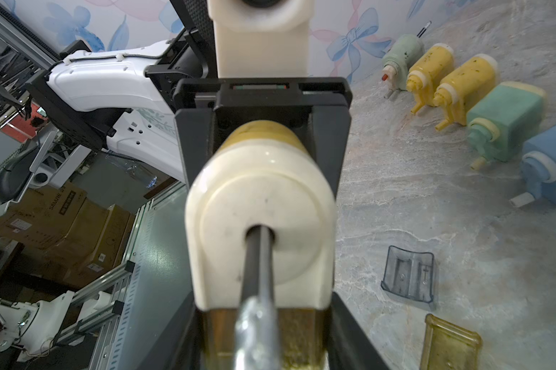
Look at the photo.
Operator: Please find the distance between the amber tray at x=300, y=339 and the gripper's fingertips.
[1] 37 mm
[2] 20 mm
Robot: 2
